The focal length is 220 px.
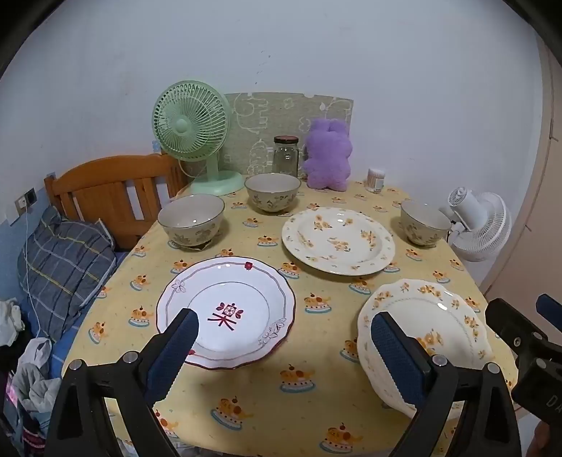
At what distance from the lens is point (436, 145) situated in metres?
0.63

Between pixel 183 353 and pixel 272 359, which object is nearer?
pixel 183 353

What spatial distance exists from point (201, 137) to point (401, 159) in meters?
0.64

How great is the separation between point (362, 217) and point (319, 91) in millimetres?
430

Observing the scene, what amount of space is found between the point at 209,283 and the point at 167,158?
56.9 cm

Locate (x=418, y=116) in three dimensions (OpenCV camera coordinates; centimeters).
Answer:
(46.7, -39.7, 58.9)

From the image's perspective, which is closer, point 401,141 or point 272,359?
point 272,359

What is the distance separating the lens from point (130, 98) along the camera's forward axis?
569 mm

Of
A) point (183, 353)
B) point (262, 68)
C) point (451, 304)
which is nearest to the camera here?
point (183, 353)

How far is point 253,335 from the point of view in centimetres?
24.5

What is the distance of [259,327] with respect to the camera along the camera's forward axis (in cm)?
25.6

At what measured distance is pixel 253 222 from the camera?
1.564ft

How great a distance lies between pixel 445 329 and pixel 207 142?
602mm

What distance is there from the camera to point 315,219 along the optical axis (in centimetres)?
45.0

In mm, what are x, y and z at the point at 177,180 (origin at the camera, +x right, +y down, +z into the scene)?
(-369, -175, 721)

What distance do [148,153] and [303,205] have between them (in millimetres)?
604

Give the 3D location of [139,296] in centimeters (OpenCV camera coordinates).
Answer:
(-22.5, 10.2, 28.9)

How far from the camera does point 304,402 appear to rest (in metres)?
0.18

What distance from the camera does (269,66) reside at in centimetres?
54.9

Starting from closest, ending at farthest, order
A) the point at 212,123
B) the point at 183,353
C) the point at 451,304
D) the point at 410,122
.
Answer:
the point at 183,353, the point at 451,304, the point at 212,123, the point at 410,122

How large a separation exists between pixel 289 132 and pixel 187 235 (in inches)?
19.26

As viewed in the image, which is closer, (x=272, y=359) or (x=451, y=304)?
(x=272, y=359)

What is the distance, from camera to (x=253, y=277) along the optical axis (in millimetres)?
312
